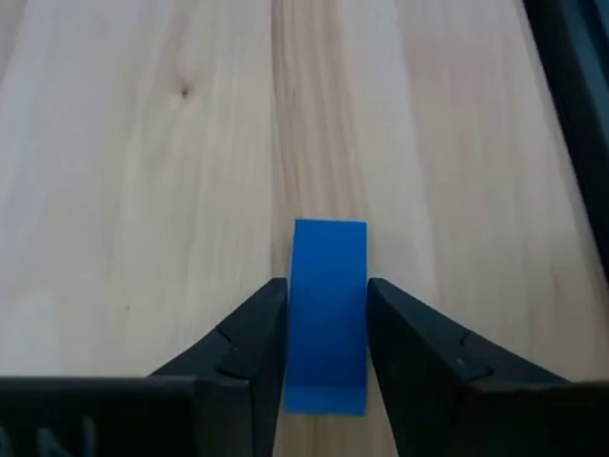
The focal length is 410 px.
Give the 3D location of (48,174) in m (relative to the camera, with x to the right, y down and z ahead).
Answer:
(-0.081, -0.017, 0.127)

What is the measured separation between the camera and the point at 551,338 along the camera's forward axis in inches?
4.46

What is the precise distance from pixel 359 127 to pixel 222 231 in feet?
0.19

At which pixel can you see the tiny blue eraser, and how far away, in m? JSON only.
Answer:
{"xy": [329, 311], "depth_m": 0.104}

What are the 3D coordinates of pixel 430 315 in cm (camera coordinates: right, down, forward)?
(2.5, 1.7, 8.3)

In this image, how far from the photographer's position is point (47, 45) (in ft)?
0.48

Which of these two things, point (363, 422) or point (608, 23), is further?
point (608, 23)

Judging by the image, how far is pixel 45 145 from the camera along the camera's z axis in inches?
5.15

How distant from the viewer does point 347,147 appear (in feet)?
0.44

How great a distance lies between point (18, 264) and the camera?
11.5 centimetres

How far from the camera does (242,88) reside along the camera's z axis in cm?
14.2

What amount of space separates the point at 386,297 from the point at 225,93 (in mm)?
91

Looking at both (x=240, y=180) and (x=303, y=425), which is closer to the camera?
(x=303, y=425)

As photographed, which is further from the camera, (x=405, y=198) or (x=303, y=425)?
(x=405, y=198)

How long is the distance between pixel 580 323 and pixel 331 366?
0.235 ft

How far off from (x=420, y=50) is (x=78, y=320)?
14.4 centimetres

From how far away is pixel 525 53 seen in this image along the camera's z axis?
0.500 ft

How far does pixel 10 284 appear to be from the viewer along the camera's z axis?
0.370 feet
